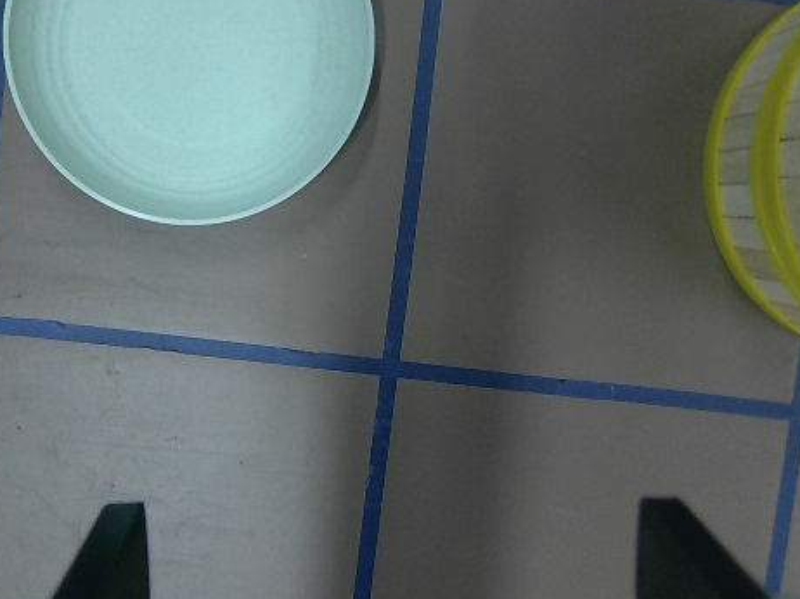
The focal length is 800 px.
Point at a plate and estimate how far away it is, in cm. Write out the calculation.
Position in the image: (191, 16)
Endpoints: (4, 38), (373, 38)
Span in pixels = 373 - 4 = 369 px
Physical span ≈ 19.7 cm
Depth = focal length · physical span / span in pixels = 800 · 19.7 / 369 = 42.7 cm
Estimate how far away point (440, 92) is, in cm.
46.0
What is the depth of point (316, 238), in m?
0.463
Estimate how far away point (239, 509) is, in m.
0.468
